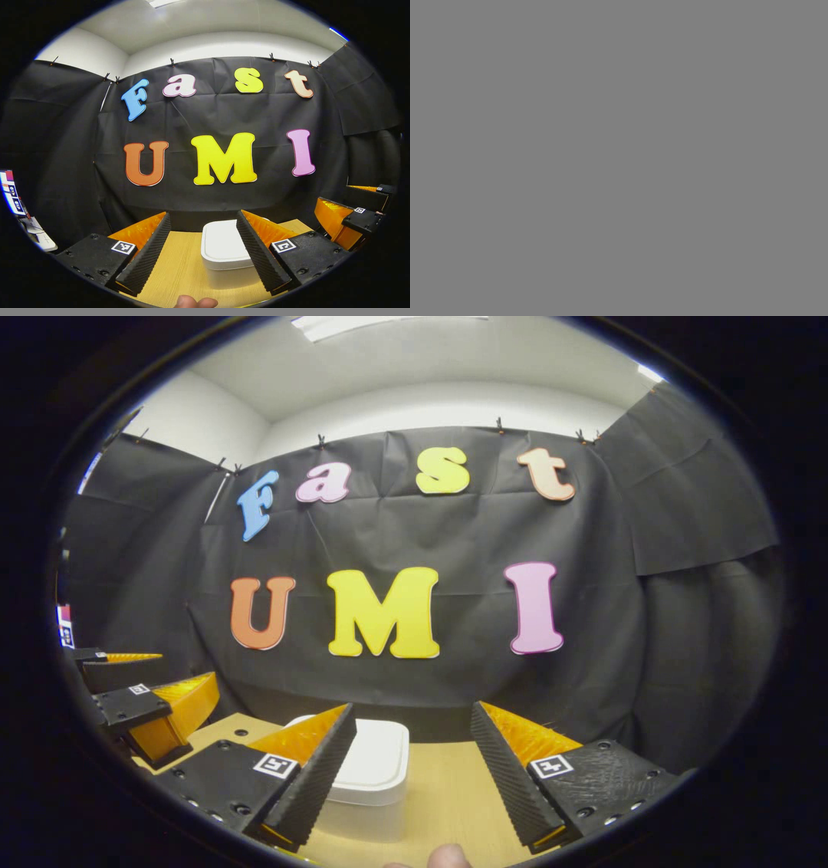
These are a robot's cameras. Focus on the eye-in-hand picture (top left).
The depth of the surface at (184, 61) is 82cm.
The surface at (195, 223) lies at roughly 67cm from the camera.
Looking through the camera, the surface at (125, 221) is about 69cm away.
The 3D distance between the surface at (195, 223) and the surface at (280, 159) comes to 61cm.
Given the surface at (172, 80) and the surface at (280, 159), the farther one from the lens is the surface at (172, 80).
